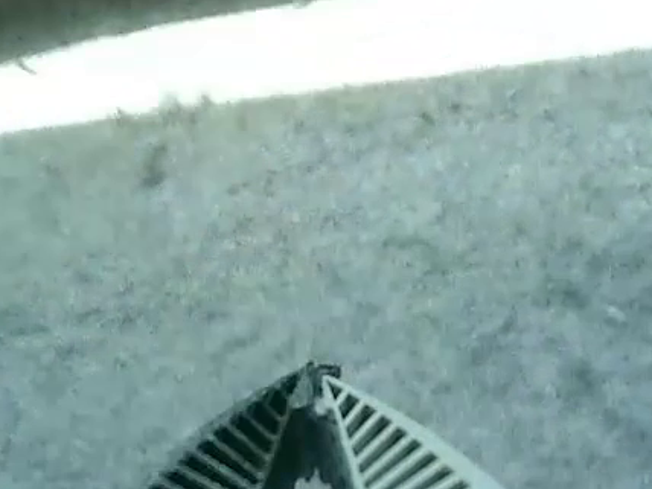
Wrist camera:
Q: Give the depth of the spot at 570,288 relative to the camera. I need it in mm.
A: around 234mm
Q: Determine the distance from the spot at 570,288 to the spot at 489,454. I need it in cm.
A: around 6.7cm
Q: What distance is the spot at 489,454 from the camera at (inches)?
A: around 8.1in
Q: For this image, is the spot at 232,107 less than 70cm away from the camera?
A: yes
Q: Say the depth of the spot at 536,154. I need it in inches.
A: around 10.7in
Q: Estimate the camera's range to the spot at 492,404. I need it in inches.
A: around 8.4in
